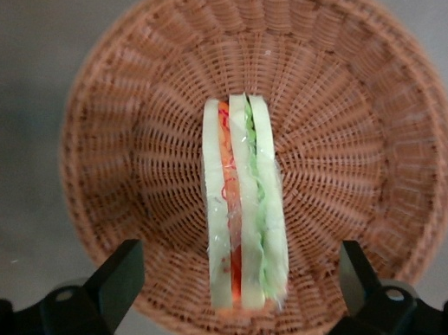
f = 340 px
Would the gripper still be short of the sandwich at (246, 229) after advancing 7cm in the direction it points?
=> nope
